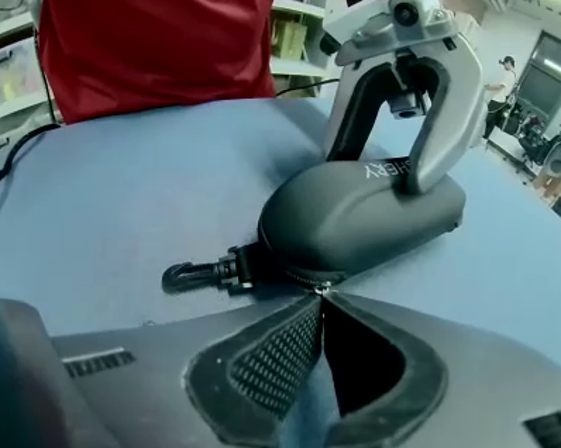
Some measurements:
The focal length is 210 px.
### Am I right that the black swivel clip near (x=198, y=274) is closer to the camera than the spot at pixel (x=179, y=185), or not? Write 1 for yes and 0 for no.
1

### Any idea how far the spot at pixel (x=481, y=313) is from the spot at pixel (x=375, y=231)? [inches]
Best guess: 4.7 inches.

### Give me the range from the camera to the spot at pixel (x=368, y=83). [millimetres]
Maybe 127 millimetres.

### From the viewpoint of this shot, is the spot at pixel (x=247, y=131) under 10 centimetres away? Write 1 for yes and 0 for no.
0

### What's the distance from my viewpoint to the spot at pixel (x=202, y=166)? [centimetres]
It's roughly 18.7 centimetres from the lens.

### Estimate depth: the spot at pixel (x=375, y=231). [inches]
Approximately 3.9 inches.

